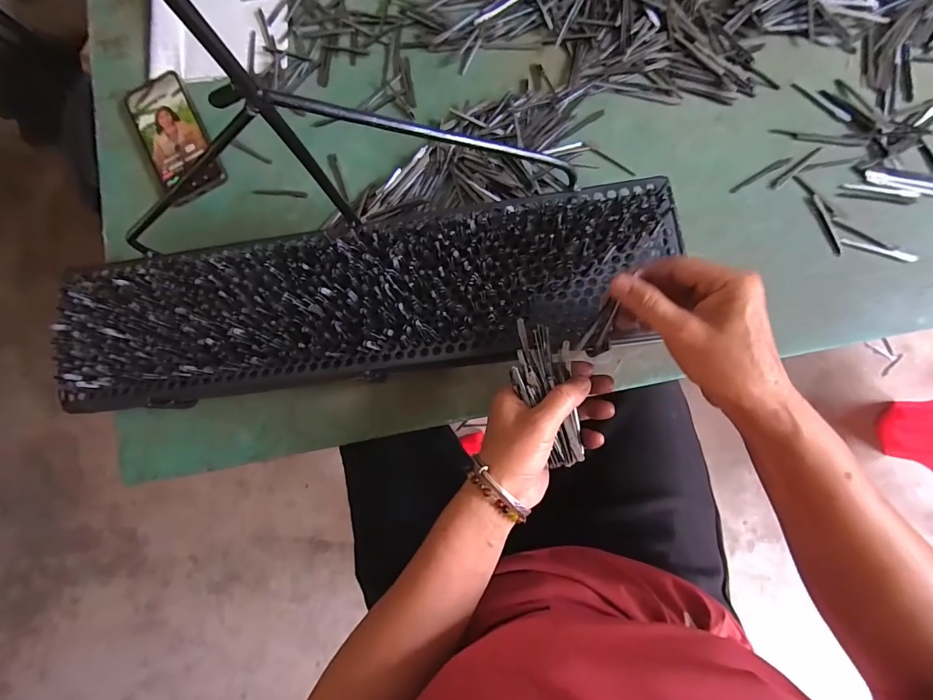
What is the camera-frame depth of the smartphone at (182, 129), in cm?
49.0
